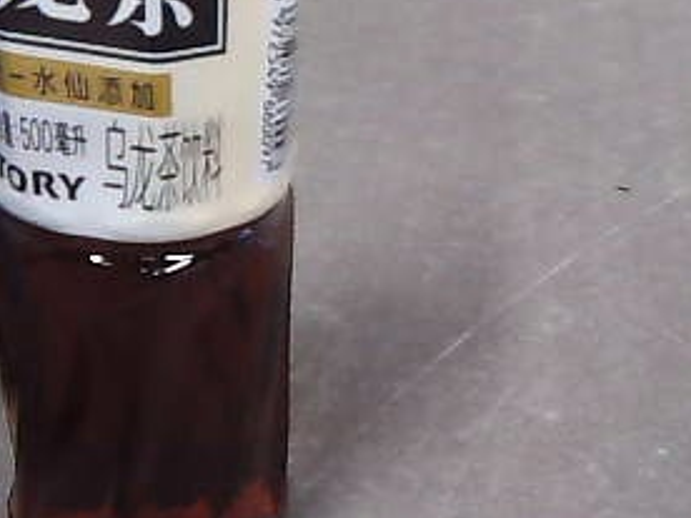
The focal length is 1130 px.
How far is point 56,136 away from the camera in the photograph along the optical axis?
19.0 cm

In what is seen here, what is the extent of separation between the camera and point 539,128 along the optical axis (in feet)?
1.58

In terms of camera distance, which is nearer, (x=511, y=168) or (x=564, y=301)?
(x=564, y=301)

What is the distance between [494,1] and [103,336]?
0.45 metres

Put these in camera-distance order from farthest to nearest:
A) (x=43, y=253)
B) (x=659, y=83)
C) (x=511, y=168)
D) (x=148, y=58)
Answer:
(x=659, y=83) > (x=511, y=168) > (x=43, y=253) > (x=148, y=58)

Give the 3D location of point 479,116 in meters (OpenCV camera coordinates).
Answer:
(0.058, -0.062, 0.487)

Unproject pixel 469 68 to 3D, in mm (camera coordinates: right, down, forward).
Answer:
(58, -90, 532)

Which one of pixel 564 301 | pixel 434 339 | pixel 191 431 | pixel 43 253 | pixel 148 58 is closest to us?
pixel 148 58

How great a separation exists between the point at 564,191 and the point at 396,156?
0.07 metres

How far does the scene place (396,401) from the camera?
0.32 m

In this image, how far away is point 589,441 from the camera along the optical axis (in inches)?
12.27

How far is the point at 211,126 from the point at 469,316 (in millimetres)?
184

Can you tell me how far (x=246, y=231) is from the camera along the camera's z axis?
0.21 metres

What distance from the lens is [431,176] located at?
17.26 inches

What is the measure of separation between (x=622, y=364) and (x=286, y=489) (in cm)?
12.5

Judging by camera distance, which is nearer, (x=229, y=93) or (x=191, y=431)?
(x=229, y=93)

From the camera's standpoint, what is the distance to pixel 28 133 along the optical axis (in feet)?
0.63

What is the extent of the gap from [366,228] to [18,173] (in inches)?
8.43

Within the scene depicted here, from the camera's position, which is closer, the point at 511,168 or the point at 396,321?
the point at 396,321

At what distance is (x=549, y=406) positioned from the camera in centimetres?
32.4

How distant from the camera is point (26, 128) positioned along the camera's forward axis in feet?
0.63

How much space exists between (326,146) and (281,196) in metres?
0.24

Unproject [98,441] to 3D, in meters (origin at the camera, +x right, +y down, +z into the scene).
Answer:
(-0.049, 0.036, 0.227)
